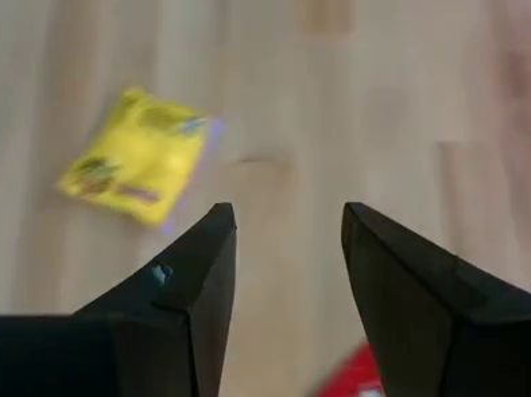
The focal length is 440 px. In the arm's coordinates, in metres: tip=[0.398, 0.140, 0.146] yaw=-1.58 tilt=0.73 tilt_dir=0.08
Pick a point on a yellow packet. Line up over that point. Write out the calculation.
Yellow packet: at (131, 174)
Where the gripper would land: (297, 278)
Offset right in the picture ~ -0.095 m
Offset up in the picture ~ 0.055 m
Picture right, in the arm's axes = (cos(yaw), sin(yaw)) = (cos(-1.58), sin(-1.58)) = (-0.009, -1.000)
Picture up, in the arm's axes = (-sin(yaw), cos(yaw)) = (1.000, -0.009)
Move = offset right * picture right + offset up * picture up = -0.095 * (-0.009, -1.000) + 0.055 * (1.000, -0.009) = (0.056, 0.095) m
New position = tip + move = (0.398, 0.140) + (0.056, 0.095) = (0.454, 0.235) m
Length of the move = sqrt(0.056**2 + 0.095**2) = 0.110 m
Lined up to begin with (within 0.02 m)? 0.110 >= 0.02, so no
